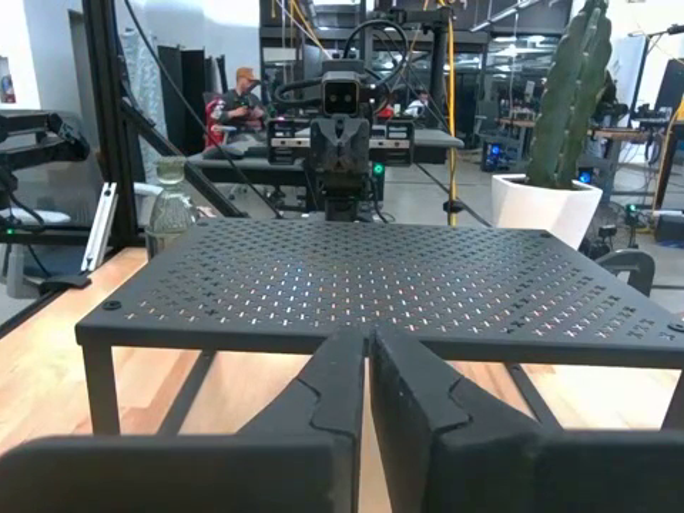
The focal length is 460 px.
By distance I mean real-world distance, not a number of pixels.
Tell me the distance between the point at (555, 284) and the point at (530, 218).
The distance separating the point at (555, 284) and the point at (530, 218) is roughly 29.6 cm.
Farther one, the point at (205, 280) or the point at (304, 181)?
Of the point at (205, 280) and the point at (304, 181), the one farther from the camera is the point at (304, 181).
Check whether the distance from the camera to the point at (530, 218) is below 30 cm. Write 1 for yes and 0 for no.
0
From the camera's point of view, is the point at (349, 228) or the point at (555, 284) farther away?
Out of the point at (555, 284) and the point at (349, 228), the one further from the camera is the point at (349, 228).
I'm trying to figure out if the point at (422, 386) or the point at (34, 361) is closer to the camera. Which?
Between the point at (34, 361) and the point at (422, 386), the nearer to the camera turns out to be the point at (422, 386).
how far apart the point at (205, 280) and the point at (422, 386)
The segment joining the point at (205, 280) and the point at (422, 386) has a length of 23.6 cm.
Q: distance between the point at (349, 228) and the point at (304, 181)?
In the real scene, the point at (349, 228) and the point at (304, 181) are separated by 91.5 cm, point to point.
